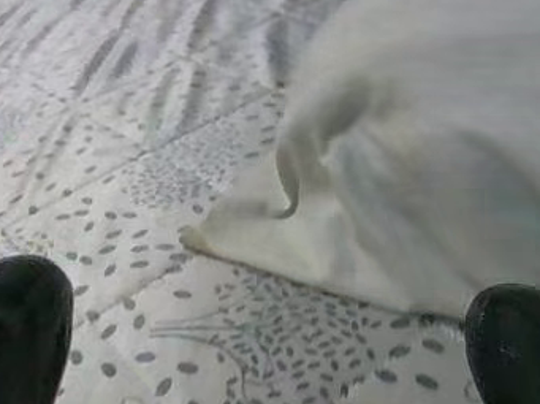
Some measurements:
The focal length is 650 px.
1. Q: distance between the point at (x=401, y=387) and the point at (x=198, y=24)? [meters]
around 0.402 m
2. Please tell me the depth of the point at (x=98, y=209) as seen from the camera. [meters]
around 0.345 m
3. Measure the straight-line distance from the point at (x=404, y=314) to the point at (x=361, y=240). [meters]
around 0.036 m
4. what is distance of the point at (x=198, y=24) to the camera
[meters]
around 0.552 m
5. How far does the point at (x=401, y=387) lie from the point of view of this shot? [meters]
around 0.230 m
